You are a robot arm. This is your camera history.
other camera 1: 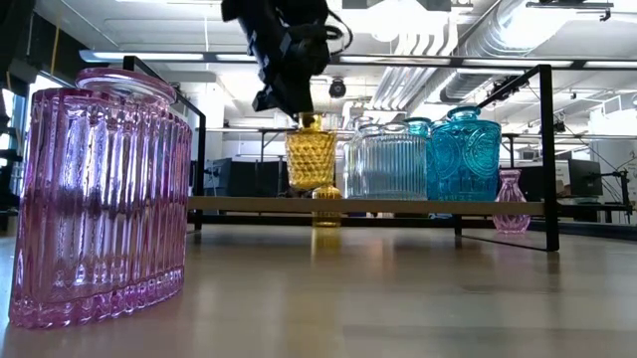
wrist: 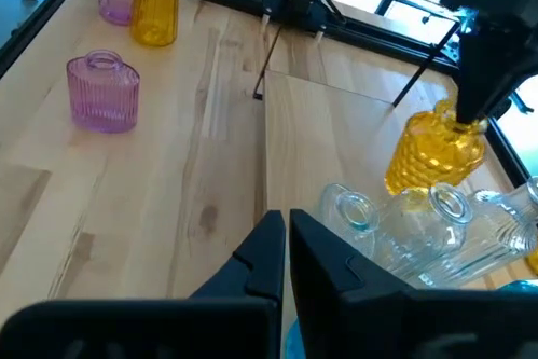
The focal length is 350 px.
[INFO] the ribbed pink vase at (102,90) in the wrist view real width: 66 mm.
